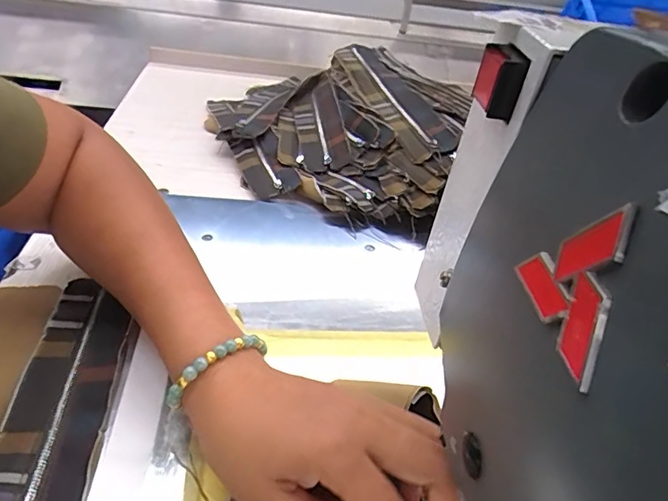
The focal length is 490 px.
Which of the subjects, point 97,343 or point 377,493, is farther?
point 97,343

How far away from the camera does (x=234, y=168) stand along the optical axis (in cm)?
54.0

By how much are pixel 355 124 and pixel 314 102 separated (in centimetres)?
8.3

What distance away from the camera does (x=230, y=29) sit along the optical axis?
112.0 cm

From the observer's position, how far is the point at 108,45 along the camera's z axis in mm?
1028

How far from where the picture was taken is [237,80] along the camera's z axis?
0.761 meters

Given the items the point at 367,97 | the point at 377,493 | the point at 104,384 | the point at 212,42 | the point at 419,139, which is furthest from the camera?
the point at 212,42

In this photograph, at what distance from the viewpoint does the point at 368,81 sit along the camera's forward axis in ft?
1.984

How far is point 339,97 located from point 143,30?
679 mm

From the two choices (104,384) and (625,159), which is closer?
(625,159)

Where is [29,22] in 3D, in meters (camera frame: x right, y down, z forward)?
(-0.621, -0.466, 1.006)

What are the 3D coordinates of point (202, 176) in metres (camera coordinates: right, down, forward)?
(-0.147, -0.083, 0.550)

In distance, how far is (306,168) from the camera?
527 millimetres

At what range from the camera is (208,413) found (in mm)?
261

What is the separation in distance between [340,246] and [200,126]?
0.276m

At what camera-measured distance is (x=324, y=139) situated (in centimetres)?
56.2

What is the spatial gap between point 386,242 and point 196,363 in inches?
9.85

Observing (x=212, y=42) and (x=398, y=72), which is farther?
(x=212, y=42)

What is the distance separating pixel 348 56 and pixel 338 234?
298 millimetres

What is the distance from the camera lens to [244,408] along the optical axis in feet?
0.828

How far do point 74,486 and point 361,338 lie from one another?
0.196 metres

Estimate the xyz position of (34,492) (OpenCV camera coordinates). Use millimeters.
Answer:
(-155, 125, 254)

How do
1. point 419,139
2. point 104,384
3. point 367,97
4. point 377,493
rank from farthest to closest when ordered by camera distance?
point 367,97 → point 419,139 → point 104,384 → point 377,493
